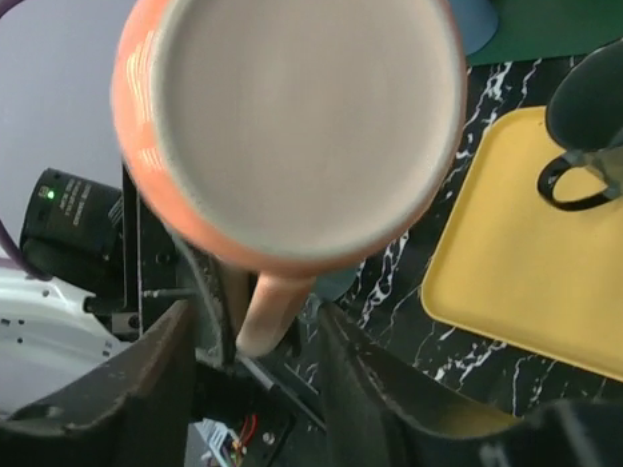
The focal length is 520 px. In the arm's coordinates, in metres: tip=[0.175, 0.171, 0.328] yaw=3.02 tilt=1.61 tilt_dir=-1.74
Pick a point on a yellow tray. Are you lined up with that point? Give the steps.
Yellow tray: pixel (582, 290)
Spot straight below the gripper: (259, 308)
Gap right in the picture ~ 0.001 m
Gap up in the picture ~ 0.153 m
Picture right, in the arm's axes = (cos(yaw), sin(yaw)) = (cos(3.02), sin(3.02)) = (-0.993, 0.121)
Picture up, in the arm's axes = (-sin(yaw), cos(yaw)) = (-0.121, -0.993)
Move = gap right * picture right + gap up * picture up = 0.001 * (-0.993, 0.121) + 0.153 * (-0.121, -0.993) = (-0.020, -0.152) m
New position = tip + move = (0.175, 0.171) + (-0.020, -0.152) = (0.155, 0.019) m
Length of the move = sqrt((-0.020)**2 + (-0.152)**2) = 0.153 m
Lined up (within 0.02 m)? 0.153 >= 0.02, so no
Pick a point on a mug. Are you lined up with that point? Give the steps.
Mug: pixel (614, 114)
Spot straight below the gripper: (259, 308)
Gap right in the picture ~ 0.089 m
Gap up in the picture ~ 0.250 m
Picture right, in the arm's axes = (cos(yaw), sin(yaw)) = (cos(3.02), sin(3.02)) = (-0.993, 0.121)
Picture up, in the arm's axes = (-sin(yaw), cos(yaw)) = (-0.121, -0.993)
Move = gap right * picture right + gap up * picture up = 0.089 * (-0.993, 0.121) + 0.250 * (-0.121, -0.993) = (-0.119, -0.237) m
New position = tip + move = (0.175, 0.171) + (-0.119, -0.237) = (0.056, -0.066) m
Length of the move = sqrt((-0.119)**2 + (-0.237)**2) = 0.265 m
Lined up (within 0.02 m)? 0.265 >= 0.02, so no
